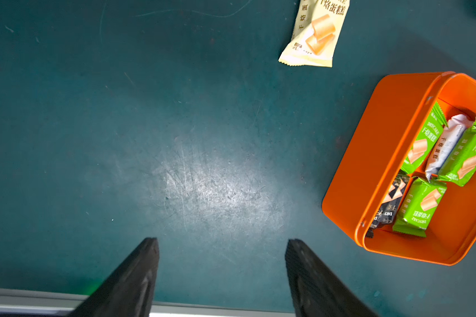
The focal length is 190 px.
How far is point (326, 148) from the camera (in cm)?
22.5
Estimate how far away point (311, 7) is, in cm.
16.8
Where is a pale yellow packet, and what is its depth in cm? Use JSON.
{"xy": [323, 5], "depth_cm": 16.7}
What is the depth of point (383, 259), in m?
0.299
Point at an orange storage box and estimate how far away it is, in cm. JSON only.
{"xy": [405, 95], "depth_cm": 18.7}
